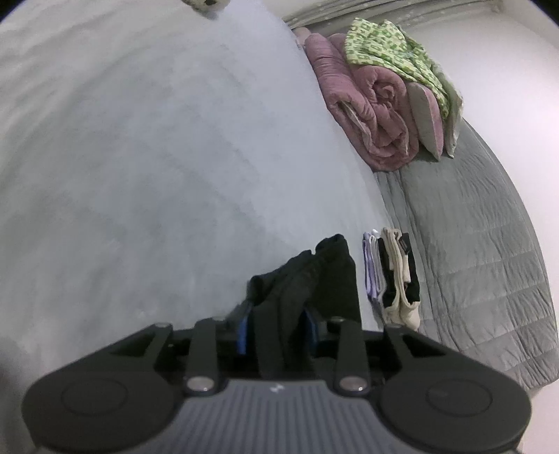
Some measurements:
Checking: how far is the grey bed sheet @ <157, 157> from the green patterned cloth @ <395, 59> in millimetres? Roughly is fine. Number only.
978

Along the viewing direction, how far away is the spot at pixel <110, 83> in millimetres? Roughly is fine. Number only.
110

Which object, the rolled pink quilt @ <370, 108> or the grey bed sheet @ <157, 157>, has more distance to the camera?
rolled pink quilt

